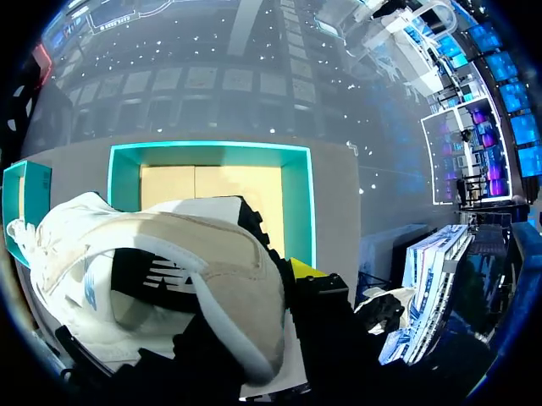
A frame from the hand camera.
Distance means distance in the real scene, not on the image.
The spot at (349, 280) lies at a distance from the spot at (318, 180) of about three hundred fifty millimetres.
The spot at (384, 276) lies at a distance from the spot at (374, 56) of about two thousand nine hundred twenty-eight millimetres.
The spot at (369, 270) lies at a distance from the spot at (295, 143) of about one thousand five hundred thirty-nine millimetres.
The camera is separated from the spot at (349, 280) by five hundred fifteen millimetres.
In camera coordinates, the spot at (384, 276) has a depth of one thousand five hundred seventeen millimetres.
